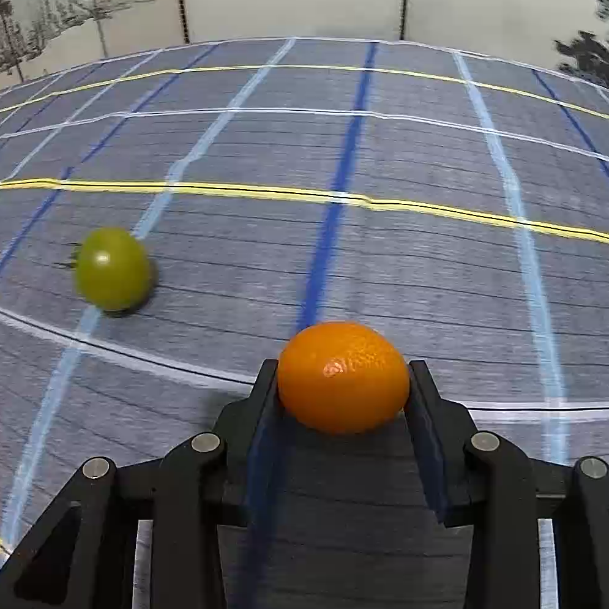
Counting sideways only, which of the green fruit seen at (112, 265) or the orange fruit seen at (343, 379) sits farther from the left side of the frame? -> the orange fruit
To crop away whatever lies beyond the orange fruit seen at (343, 379), on the side opposite the green fruit seen at (112, 265), which edge of the image would you trim, right or left? -> right
